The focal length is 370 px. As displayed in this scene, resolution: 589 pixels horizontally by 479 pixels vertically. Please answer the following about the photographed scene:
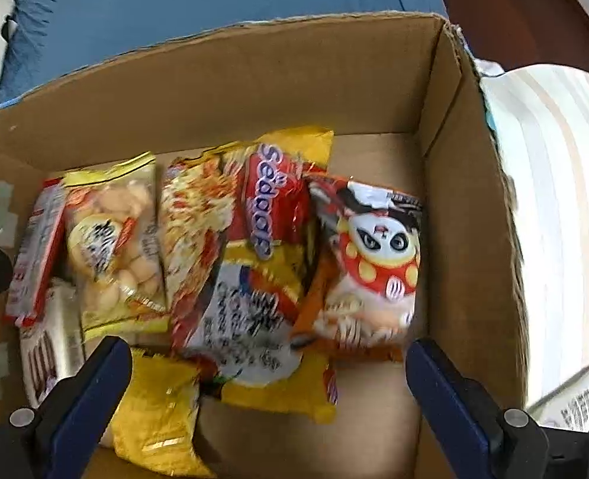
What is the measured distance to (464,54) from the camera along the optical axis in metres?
0.122

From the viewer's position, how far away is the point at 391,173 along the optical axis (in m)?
0.224

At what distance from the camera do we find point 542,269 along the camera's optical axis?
19.9 cm

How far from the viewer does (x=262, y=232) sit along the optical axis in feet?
0.626

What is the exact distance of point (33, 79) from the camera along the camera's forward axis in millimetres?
727

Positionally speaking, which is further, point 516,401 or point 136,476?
point 136,476

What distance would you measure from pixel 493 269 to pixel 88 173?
26.1cm

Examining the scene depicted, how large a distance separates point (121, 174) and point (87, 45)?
2.659 feet

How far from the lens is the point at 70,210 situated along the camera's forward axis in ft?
0.748

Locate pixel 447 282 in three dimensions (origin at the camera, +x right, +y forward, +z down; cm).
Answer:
(8.3, 17.9, 2.3)

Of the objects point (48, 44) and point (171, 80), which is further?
point (48, 44)

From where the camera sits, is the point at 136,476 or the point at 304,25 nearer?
the point at 304,25

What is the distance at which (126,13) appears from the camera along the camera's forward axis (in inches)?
28.82

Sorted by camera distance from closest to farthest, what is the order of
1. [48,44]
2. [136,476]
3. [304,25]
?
[304,25] → [136,476] → [48,44]

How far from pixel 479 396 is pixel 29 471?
0.341 ft

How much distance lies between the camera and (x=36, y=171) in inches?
10.04

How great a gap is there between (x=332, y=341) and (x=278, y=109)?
0.135 metres

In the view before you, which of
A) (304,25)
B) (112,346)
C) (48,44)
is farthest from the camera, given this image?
(48,44)

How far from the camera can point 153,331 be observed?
0.726 ft

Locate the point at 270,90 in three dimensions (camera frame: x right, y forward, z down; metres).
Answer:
(-0.012, 0.183, -0.081)

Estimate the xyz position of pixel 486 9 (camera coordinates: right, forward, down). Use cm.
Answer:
(87.3, 116.8, -102.0)

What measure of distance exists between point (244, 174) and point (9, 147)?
201 millimetres

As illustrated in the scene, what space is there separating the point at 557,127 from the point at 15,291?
1.506ft
